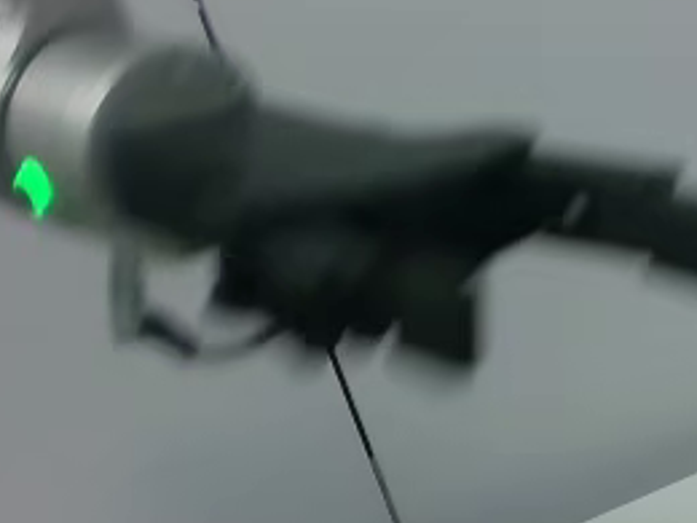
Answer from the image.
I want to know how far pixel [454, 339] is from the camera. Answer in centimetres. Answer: around 43.1 centimetres
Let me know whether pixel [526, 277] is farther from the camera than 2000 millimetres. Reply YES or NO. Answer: NO
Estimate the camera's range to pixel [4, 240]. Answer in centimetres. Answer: around 79.7 centimetres
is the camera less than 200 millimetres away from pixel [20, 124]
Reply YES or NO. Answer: NO
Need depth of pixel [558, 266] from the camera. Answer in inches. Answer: around 33.5 inches
